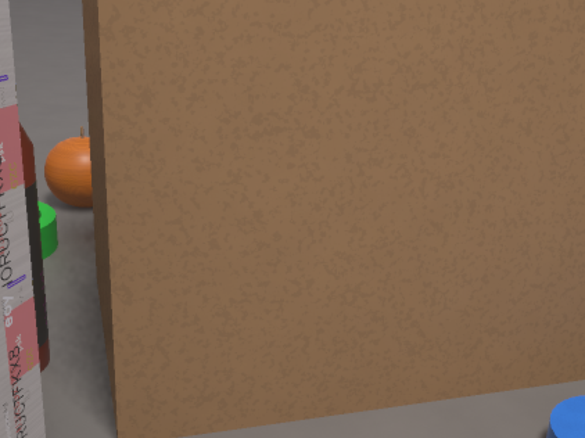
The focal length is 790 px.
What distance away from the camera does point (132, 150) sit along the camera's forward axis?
340 millimetres

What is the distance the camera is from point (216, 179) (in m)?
0.35

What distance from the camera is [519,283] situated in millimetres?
416

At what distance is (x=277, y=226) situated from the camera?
1.208 ft

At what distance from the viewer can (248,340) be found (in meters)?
0.38

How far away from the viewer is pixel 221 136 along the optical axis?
34.7 centimetres

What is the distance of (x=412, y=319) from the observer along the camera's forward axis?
1.331ft

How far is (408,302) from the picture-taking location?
15.81 inches

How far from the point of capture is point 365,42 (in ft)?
1.15

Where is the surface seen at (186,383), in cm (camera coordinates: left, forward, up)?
(5.0, 38.3, -7.8)
